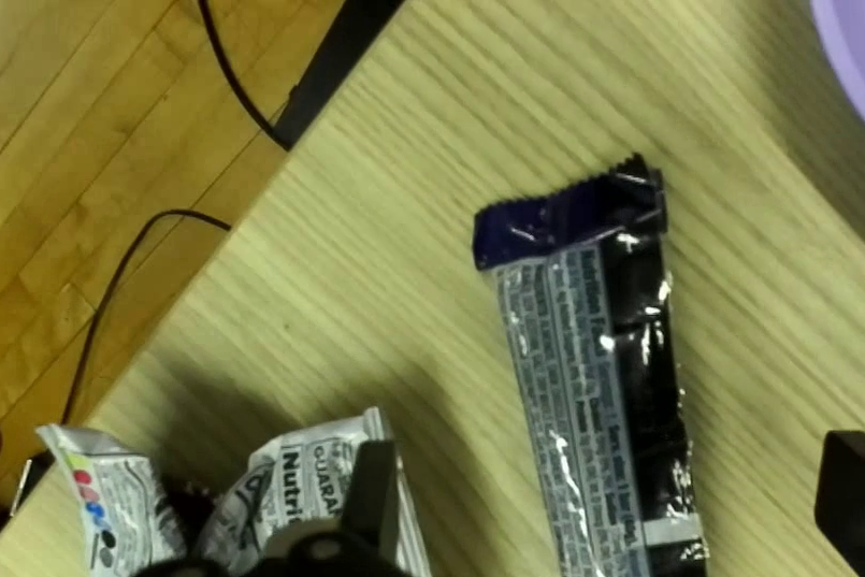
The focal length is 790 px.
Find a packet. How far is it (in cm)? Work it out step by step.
Location: (566, 245)
Edge pixels: (525, 413), (680, 394)
Size in the image = sqrt((680 - 525)^2 + (413 - 394)^2) = 156 px
Real size ≈ 3.7 cm
Distance from the camera = focal length * real size / size in the image = 790 * 3.7 / 156 = 18.7 cm
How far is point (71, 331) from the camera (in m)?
1.097
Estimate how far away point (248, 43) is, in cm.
93.2
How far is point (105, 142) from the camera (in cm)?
101.0
